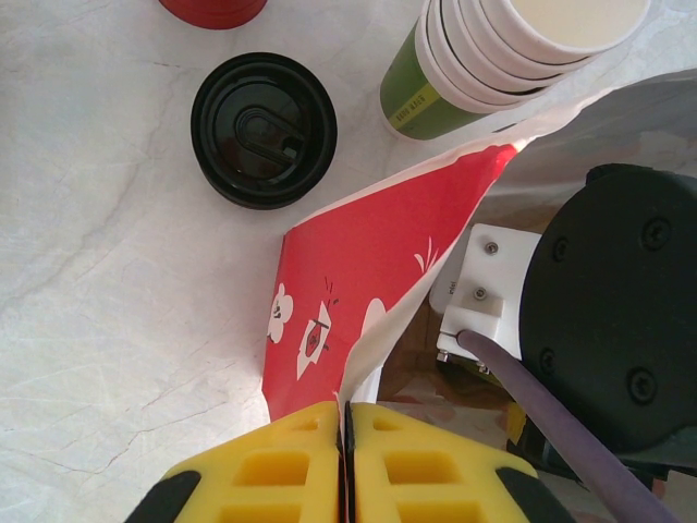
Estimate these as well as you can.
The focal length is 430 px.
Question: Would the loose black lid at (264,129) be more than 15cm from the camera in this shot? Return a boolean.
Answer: true

